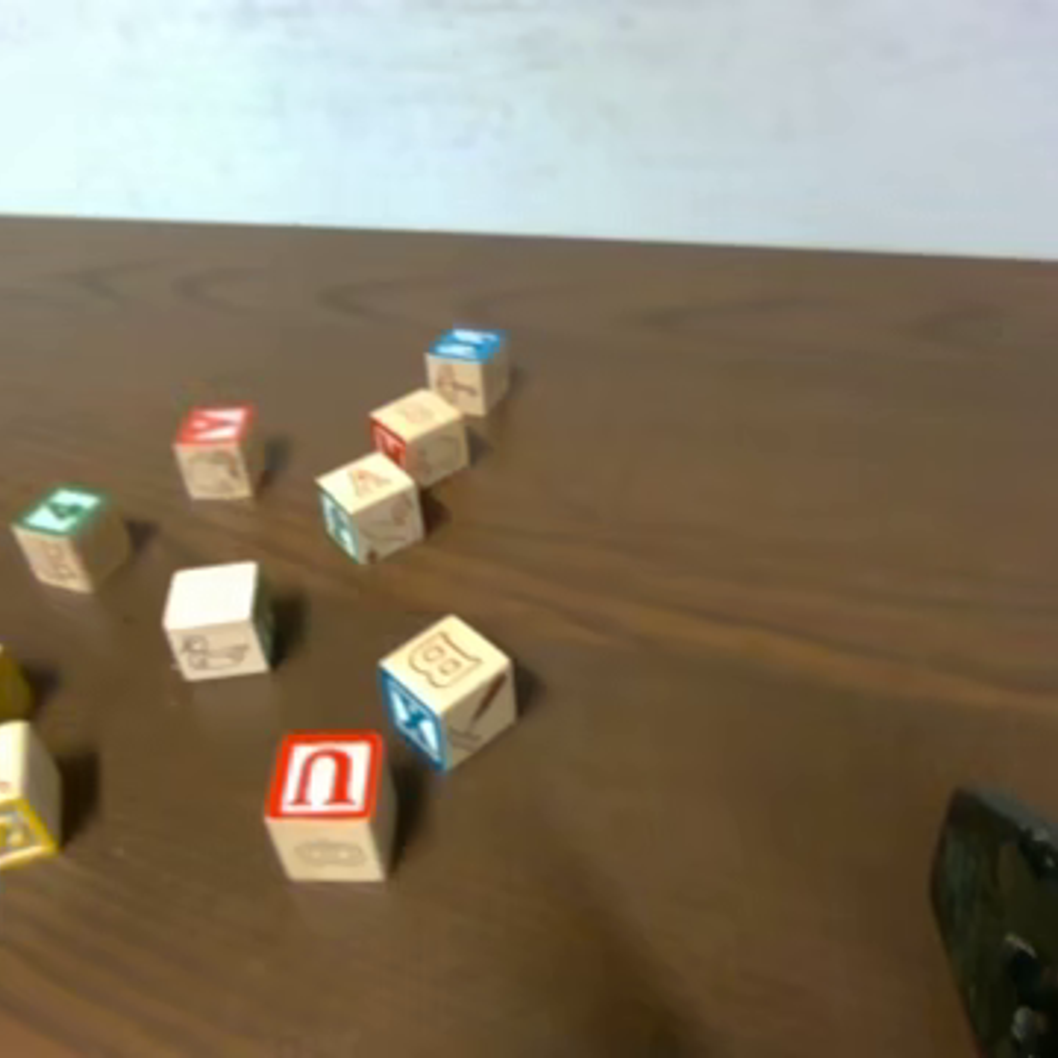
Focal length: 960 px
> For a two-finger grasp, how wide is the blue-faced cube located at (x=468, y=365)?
1.5 in
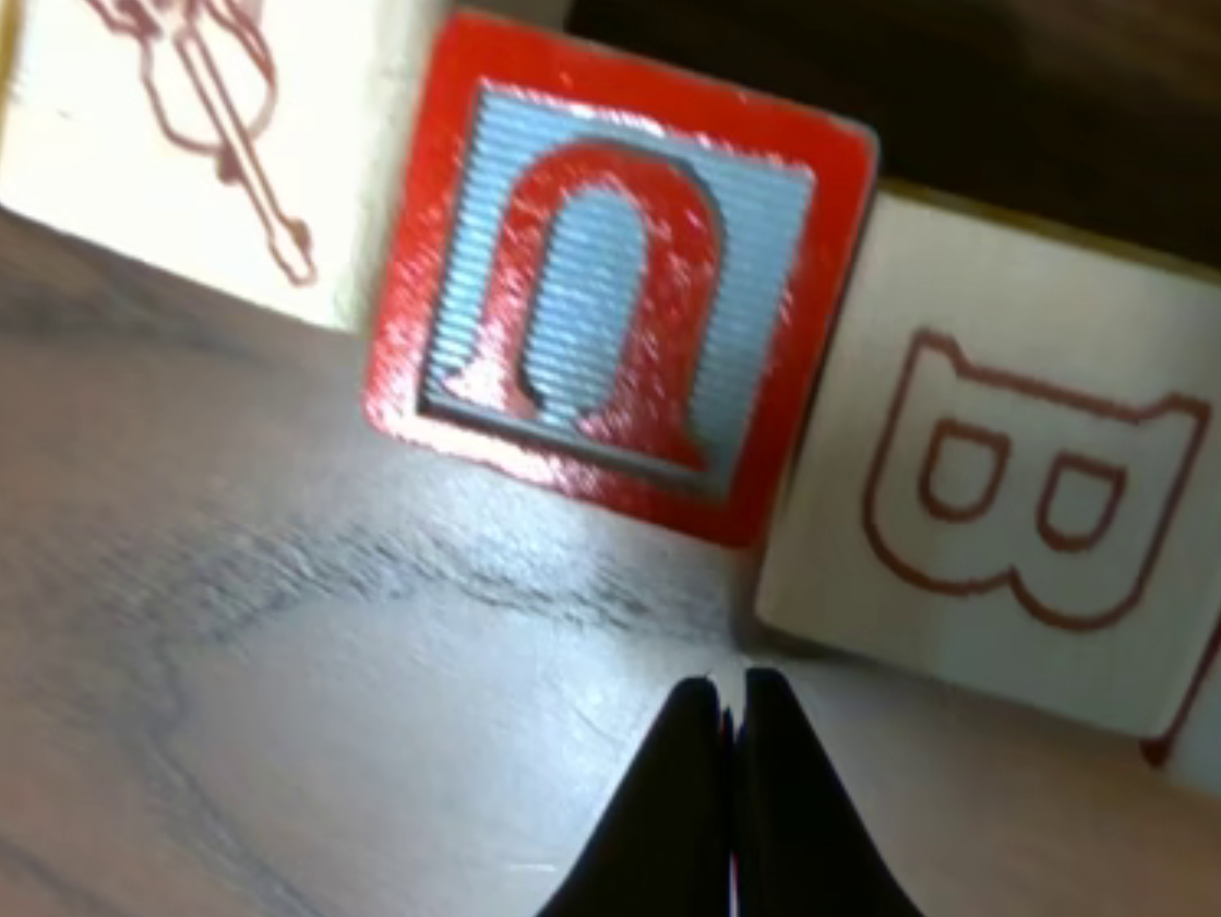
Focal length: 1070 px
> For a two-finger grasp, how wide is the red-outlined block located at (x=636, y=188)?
1.2 in
